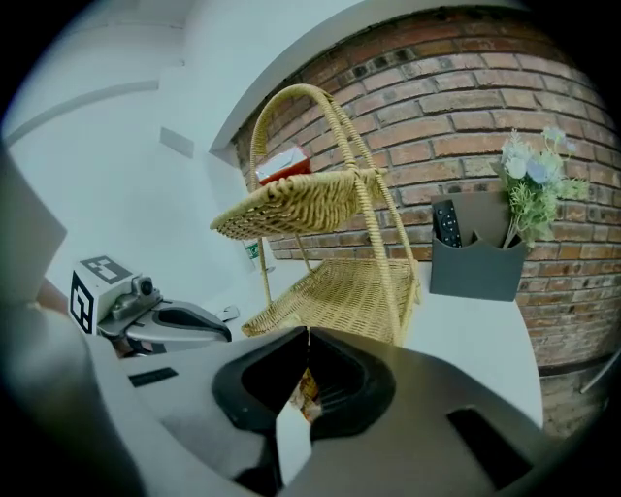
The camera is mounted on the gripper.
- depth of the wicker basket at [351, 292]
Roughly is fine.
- 275 mm.
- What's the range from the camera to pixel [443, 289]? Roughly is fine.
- 202 mm.
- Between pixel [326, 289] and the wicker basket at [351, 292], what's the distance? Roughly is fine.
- 58 mm.
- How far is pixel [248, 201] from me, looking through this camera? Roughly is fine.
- 74 mm.
